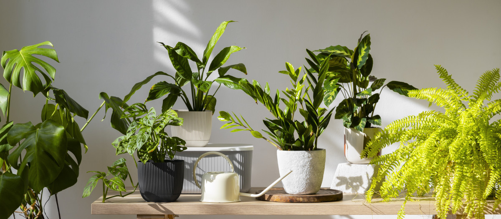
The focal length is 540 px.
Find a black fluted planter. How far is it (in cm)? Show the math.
Position in the image: (160, 180)
Edge pixels: (139, 185), (183, 174)
Apparent span = √((183 − 139)² + (185 − 174)²) = 45 px
Actual span ≈ 15.8 cm
Depth = focal length × actual span ÷ apparent span = 540 × 15.8 ÷ 45 = 189.6 cm
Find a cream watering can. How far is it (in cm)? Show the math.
Position in the image: (223, 183)
Edge pixels: (193, 177), (269, 189)
Apparent span = √((269 − 193)² + (189 − 177)²) = 77 px
Actual span ≈ 26.9 cm
Depth = focal length × actual span ÷ apparent span = 540 × 26.9 ÷ 77 = 188.6 cm
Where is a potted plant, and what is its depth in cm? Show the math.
Position in the image: (291, 127)
Edge pixels: (286, 62), (303, 193)
Apparent span = √((303 − 286)² + (193 − 62)²) = 132 px
Actual span ≈ 47.5 cm
Depth = focal length × actual span ÷ apparent span = 540 × 47.5 ÷ 132 = 194.3 cm
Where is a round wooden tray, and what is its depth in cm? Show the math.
Position in the image: (300, 198)
Edge pixels: (255, 198), (341, 196)
Apparent span = √((341 − 255)² + (198 − 196)²) = 86 px
Actual span ≈ 30.4 cm
Depth = focal length × actual span ÷ apparent span = 540 × 30.4 ÷ 86 = 190.9 cm
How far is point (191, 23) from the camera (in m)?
2.516
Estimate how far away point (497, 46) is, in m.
2.506
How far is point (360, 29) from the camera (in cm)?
249.9
